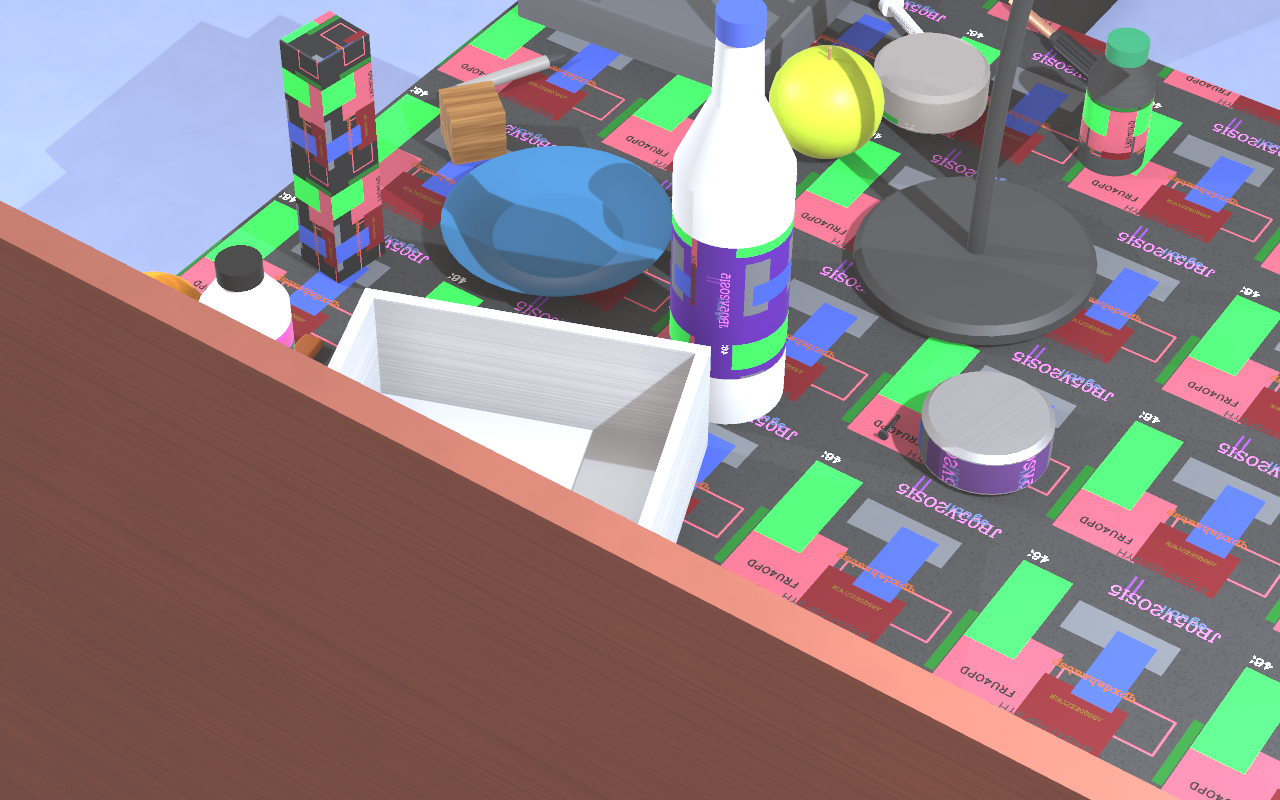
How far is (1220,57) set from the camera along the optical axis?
3.262 meters

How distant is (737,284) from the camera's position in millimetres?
1681

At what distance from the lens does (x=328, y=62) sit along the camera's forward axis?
1.737 meters

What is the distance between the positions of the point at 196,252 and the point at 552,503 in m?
1.892

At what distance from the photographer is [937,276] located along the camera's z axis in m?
1.844

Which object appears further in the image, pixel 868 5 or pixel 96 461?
pixel 868 5

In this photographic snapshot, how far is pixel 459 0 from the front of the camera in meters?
3.333

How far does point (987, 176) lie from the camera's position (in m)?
1.812

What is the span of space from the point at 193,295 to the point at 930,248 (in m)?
0.501

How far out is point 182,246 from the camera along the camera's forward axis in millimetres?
2996

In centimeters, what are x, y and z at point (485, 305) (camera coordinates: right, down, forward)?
(-10.5, -6.4, 184.6)

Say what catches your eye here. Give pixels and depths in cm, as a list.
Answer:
- box (333, 145): 178.2 cm
- block (472, 122): 193.2 cm

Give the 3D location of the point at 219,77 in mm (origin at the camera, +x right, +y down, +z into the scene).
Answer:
(-498, -382, 3217)

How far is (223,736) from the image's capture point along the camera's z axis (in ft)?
4.765

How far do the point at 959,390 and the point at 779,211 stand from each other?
7.16 inches

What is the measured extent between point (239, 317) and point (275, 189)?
1.393 m

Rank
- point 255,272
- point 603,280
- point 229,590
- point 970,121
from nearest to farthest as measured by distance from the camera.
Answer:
point 229,590, point 255,272, point 603,280, point 970,121

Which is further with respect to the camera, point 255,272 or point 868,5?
point 868,5
